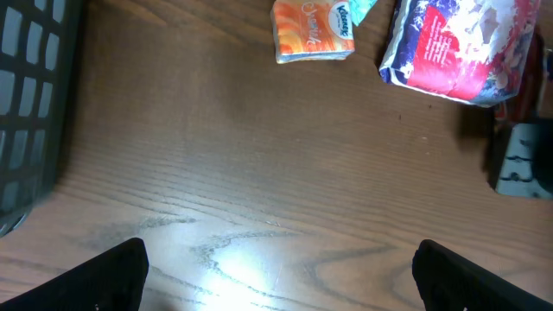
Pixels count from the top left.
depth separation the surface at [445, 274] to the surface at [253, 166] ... 21.2 cm
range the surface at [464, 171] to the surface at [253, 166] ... 24.5 cm
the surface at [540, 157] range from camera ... 22.5 cm
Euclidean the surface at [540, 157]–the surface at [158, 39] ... 34.9 cm
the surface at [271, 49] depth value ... 28.2 cm
